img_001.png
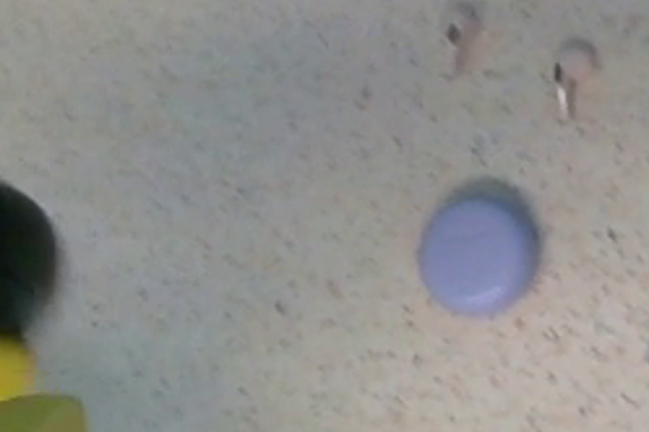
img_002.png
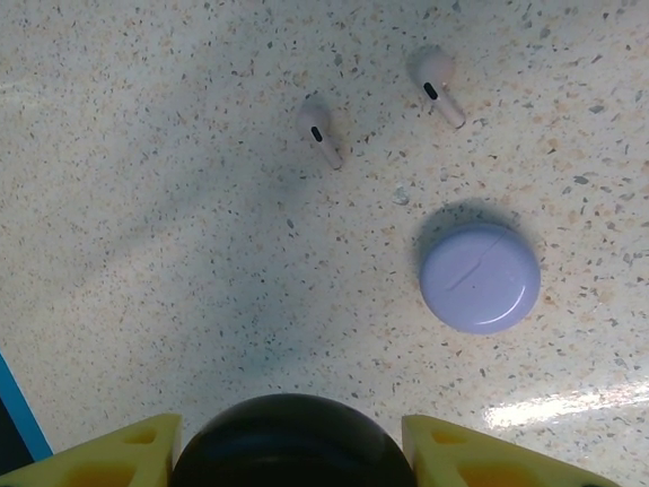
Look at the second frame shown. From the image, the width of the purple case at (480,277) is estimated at forty-eight millimetres.
